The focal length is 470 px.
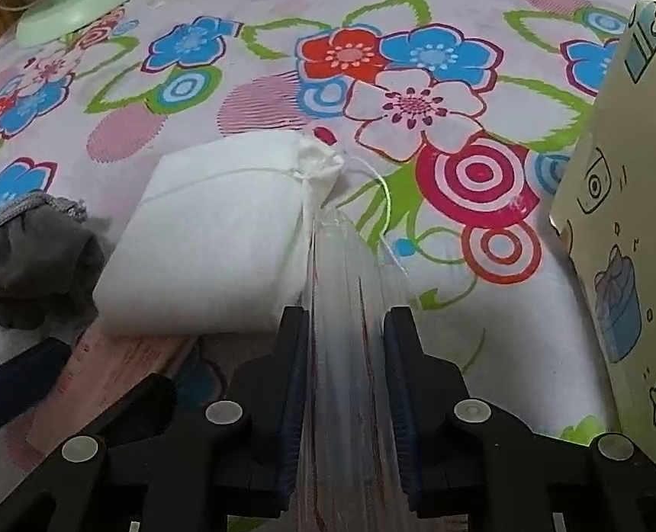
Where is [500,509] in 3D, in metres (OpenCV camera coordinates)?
(0.024, 0.036, 0.059)

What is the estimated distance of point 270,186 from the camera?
0.525ft

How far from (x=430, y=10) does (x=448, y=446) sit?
0.288m

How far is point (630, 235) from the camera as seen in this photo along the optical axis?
99mm

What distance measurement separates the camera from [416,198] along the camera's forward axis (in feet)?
0.599

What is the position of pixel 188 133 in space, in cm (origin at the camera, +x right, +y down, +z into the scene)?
(-7.4, -6.8, 23.3)

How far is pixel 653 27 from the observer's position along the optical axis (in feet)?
0.240

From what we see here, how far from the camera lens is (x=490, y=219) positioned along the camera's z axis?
17.1cm

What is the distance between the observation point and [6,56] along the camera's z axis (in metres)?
0.386

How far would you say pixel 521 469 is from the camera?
0.066 metres

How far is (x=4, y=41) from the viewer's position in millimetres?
424

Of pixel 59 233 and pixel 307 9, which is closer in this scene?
pixel 59 233

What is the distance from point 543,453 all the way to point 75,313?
0.170m

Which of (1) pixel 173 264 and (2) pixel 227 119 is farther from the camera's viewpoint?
(2) pixel 227 119

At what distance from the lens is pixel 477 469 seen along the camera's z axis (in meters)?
0.072

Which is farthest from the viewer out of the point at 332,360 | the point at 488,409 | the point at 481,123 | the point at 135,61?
the point at 135,61

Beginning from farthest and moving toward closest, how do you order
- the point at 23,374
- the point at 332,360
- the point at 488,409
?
the point at 23,374
the point at 332,360
the point at 488,409

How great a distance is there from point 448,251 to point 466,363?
44 mm

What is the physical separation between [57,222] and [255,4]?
0.248 m

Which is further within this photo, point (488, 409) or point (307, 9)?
point (307, 9)

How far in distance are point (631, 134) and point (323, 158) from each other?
112mm

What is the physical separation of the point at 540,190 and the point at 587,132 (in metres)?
0.062

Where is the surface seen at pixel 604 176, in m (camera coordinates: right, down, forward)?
(0.074, -0.022, 0.109)
